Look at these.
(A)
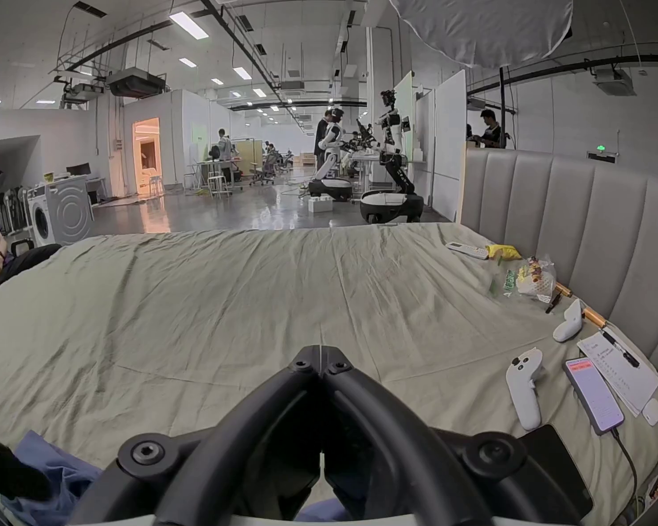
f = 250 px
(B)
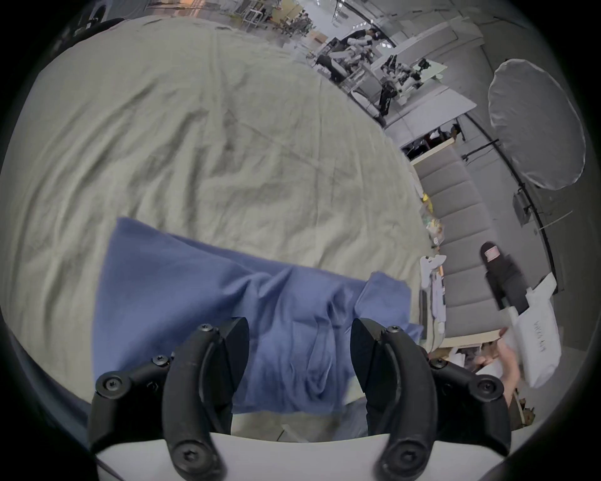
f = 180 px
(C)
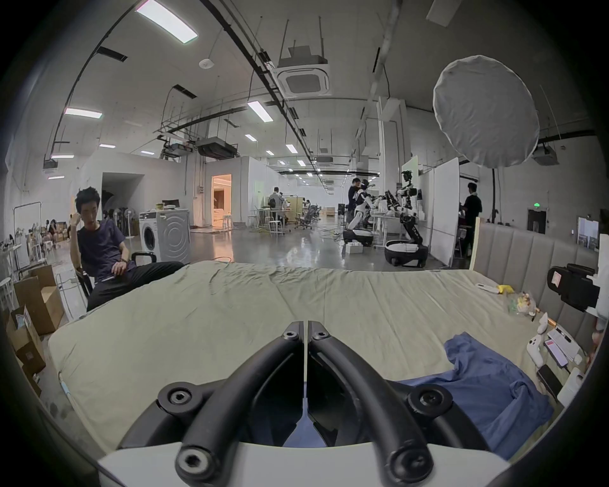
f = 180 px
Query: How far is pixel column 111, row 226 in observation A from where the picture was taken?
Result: Roughly 10.6 feet
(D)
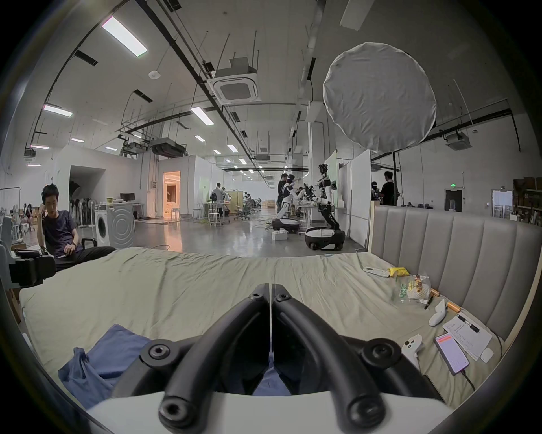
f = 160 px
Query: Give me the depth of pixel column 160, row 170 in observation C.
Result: Roughly 17.0 feet
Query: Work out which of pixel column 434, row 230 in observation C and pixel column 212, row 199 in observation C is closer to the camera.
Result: Pixel column 434, row 230 in observation C
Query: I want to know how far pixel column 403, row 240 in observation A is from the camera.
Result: Roughly 2.9 feet
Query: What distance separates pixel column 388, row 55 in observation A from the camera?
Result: Roughly 14.9 feet
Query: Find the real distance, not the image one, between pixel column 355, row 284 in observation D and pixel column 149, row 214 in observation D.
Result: Roughly 26.6 feet
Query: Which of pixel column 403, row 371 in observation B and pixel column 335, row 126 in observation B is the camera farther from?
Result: Pixel column 335, row 126 in observation B
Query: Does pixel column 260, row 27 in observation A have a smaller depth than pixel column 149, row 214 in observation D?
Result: Yes
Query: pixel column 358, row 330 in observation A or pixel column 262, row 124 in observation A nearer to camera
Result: Pixel column 358, row 330 in observation A
